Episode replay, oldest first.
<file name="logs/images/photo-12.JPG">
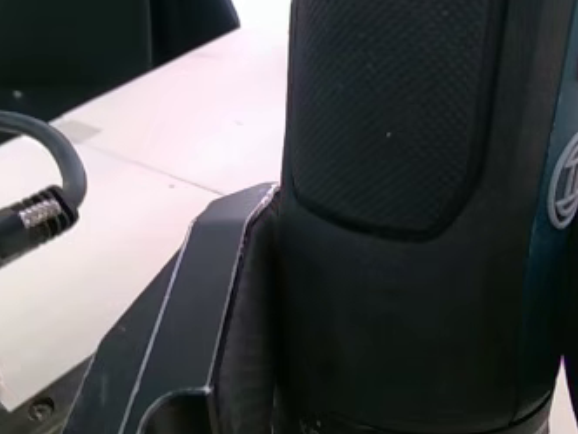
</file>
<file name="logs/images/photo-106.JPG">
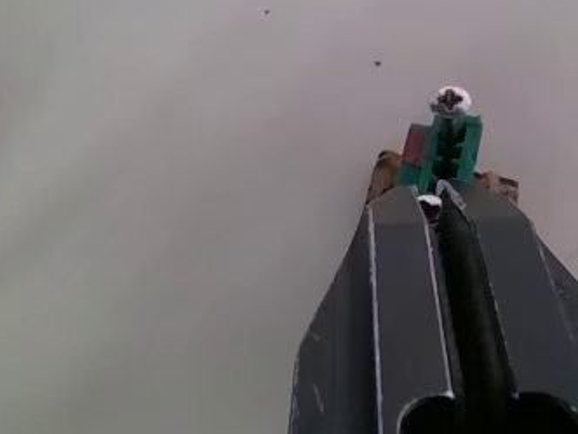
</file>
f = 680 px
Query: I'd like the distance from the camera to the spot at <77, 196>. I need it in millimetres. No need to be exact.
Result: Around 141 mm.
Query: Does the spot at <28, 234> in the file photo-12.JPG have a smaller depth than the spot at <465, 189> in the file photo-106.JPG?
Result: No.
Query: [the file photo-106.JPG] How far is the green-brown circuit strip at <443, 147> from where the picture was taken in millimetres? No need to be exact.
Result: Around 113 mm.
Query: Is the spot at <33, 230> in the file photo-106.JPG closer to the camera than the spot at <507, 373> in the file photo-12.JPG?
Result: No.
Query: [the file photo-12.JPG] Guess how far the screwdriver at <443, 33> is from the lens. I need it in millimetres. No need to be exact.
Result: Around 62 mm.
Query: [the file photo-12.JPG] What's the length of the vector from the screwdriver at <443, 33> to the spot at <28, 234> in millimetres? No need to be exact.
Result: Around 119 mm.
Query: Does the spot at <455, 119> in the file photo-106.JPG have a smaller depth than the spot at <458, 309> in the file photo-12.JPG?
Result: No.
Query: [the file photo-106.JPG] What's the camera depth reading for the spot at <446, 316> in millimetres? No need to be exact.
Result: Around 67 mm.
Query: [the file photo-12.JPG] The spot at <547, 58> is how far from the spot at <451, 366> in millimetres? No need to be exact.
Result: Around 34 mm.
